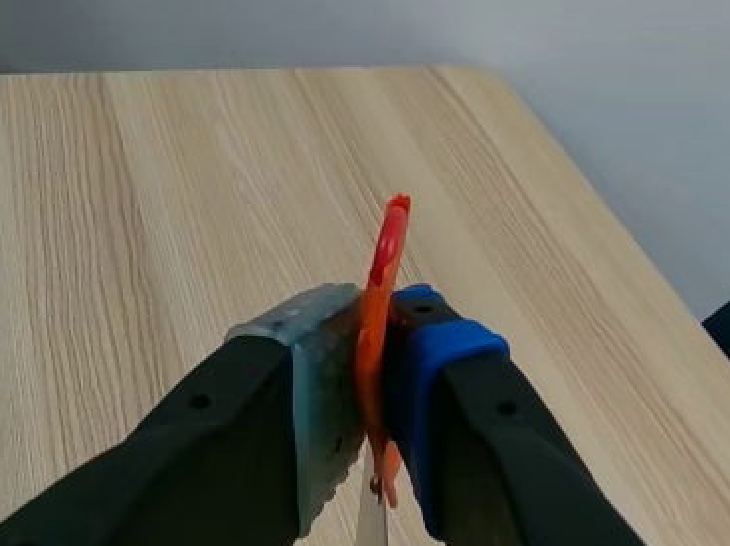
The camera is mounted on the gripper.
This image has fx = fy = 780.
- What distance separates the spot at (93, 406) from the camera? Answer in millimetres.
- 467 mm.
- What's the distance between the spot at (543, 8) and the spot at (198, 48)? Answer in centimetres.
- 38.1 cm.
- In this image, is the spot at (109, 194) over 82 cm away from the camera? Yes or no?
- No.
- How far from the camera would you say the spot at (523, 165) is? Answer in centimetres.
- 71.3 cm.
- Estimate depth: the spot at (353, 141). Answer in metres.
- 0.692 m.
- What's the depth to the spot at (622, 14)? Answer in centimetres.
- 74.4 cm.
